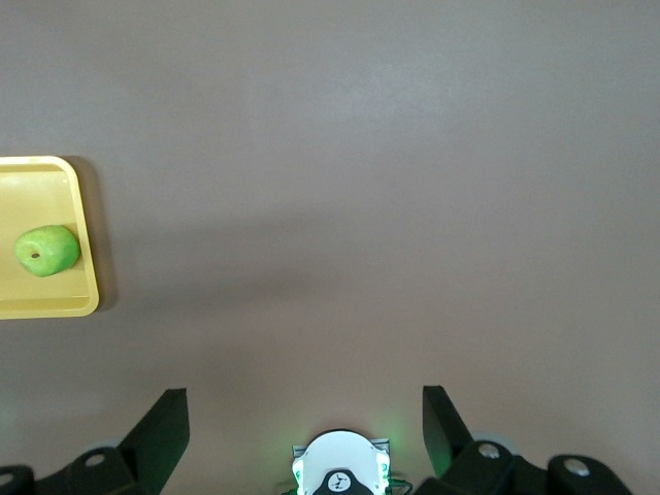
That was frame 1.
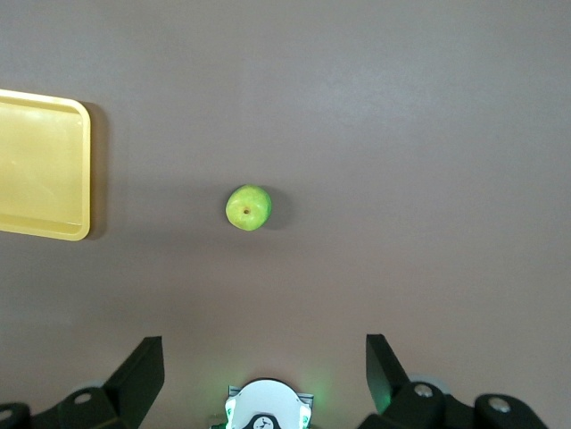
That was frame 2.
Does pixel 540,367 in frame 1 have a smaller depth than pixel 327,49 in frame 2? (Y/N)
N
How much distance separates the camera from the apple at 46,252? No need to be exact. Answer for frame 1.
approx. 23 inches
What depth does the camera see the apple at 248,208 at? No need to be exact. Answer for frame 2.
approx. 24 inches
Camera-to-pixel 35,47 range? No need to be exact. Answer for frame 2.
approx. 24 inches
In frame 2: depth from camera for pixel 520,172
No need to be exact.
approx. 24 inches
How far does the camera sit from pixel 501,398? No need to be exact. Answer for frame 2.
approx. 4 inches
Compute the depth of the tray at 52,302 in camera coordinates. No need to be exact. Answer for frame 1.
approx. 27 inches
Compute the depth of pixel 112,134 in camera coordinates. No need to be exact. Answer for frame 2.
approx. 25 inches
